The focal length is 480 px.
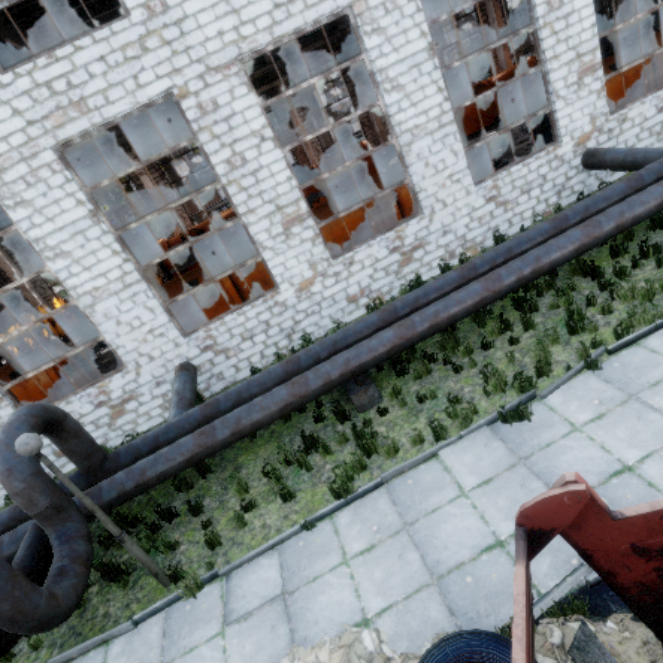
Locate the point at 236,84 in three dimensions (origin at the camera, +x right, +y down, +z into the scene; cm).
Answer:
(-211, -558, 1130)

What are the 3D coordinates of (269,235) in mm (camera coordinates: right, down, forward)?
(-1557, -2447, 12578)

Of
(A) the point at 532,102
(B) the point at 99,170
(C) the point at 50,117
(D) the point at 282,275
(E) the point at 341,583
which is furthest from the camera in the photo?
(B) the point at 99,170

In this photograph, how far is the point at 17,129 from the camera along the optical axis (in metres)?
10.7

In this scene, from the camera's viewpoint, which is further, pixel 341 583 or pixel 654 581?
pixel 341 583

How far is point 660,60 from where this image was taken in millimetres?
16413

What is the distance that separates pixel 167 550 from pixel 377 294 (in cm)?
836

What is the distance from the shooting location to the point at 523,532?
2.95 m

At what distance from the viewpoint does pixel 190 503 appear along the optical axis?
9.14 m

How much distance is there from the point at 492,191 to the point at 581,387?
762cm

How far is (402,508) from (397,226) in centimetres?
843

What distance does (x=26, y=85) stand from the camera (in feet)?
34.4

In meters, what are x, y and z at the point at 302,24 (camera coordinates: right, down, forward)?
(-0.61, -6.89, 11.19)

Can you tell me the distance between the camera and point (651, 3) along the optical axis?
2835 cm

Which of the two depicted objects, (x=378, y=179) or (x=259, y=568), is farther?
(x=378, y=179)

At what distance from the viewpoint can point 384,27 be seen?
11.6 m

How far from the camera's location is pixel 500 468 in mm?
7015

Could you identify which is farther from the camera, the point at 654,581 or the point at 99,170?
the point at 99,170

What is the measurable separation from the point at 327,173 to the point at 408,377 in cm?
581

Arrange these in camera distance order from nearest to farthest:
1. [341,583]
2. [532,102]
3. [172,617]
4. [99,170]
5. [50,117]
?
[341,583]
[172,617]
[50,117]
[532,102]
[99,170]

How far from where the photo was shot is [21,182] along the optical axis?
11.0 metres

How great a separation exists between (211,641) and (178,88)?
1083 cm

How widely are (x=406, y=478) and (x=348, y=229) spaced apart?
10068 mm
